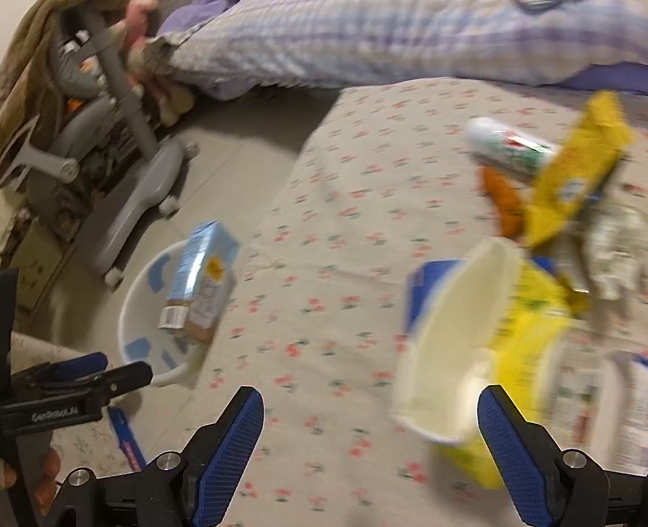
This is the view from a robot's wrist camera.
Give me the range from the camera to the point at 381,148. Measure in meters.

0.356 meters

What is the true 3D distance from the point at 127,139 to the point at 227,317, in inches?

62.3 inches

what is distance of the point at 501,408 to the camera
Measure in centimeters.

8.2 centimeters

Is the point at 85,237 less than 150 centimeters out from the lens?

Yes

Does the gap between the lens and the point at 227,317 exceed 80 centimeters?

No

